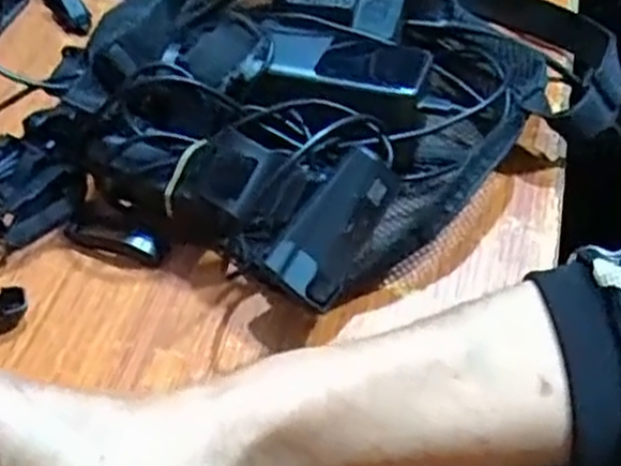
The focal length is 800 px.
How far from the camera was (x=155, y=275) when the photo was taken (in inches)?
16.02

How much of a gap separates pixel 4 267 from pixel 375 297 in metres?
0.19

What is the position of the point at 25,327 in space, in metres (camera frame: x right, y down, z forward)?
(-0.135, 0.044, 0.388)

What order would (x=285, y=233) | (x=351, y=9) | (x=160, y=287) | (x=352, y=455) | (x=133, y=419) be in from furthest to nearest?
1. (x=351, y=9)
2. (x=160, y=287)
3. (x=285, y=233)
4. (x=352, y=455)
5. (x=133, y=419)

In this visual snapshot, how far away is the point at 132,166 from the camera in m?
0.39

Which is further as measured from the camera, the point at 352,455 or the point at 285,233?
the point at 285,233

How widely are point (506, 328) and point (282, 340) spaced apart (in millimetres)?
112

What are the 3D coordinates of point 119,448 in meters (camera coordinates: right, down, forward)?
(-0.058, 0.066, 0.251)

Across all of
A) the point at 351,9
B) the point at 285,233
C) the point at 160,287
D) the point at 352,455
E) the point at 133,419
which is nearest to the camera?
the point at 133,419

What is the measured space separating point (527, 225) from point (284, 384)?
184 mm

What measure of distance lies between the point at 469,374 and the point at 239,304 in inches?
5.16

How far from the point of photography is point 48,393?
0.26 meters

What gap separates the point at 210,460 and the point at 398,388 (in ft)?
0.24

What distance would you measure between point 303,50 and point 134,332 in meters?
0.17

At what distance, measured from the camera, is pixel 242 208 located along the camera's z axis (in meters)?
0.37

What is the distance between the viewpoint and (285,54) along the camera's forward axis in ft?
1.38

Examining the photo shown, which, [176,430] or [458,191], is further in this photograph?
[458,191]

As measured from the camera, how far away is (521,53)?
46.1cm

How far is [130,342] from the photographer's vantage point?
38.2 cm

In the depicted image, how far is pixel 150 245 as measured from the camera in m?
0.41

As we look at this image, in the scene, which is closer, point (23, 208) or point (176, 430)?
point (176, 430)

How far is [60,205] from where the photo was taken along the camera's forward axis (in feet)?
1.39

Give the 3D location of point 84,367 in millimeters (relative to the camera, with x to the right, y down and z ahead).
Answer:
(-103, 61, 374)
